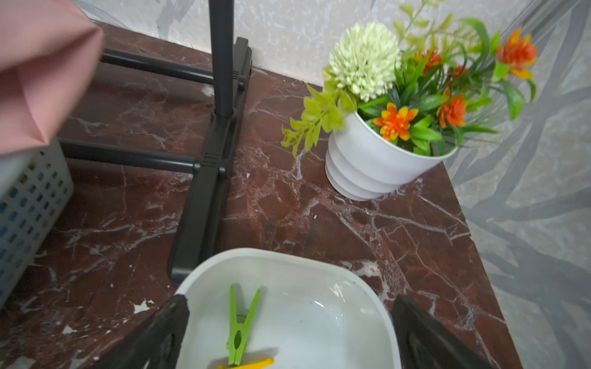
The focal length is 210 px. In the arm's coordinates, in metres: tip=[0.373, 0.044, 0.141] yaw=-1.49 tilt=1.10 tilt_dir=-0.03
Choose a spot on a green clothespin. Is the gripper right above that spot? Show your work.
Green clothespin: at (240, 323)
Going straight down, the gripper lands at: (262, 324)
Offset right in the image ≈ -0.020 m
Offset up in the image ≈ 0.001 m
Image right, in the arm's axes = (cos(yaw), sin(yaw)) = (cos(-1.49), sin(-1.49)) = (0.081, -0.997)
Image up, in the arm's axes = (-sin(yaw), cos(yaw)) = (0.997, 0.081)
Move = offset right * image right + offset up * image up = -0.020 * (0.081, -0.997) + 0.001 * (0.997, 0.081) = (-0.001, 0.020) m
Target = tip + move = (0.373, 0.044) + (-0.001, 0.020) = (0.372, 0.064) m
Distance to move = sqrt((-0.001)^2 + 0.020^2) = 0.02002 m
Lined up (within 0.02 m)? 0.02002 >= 0.02, so no
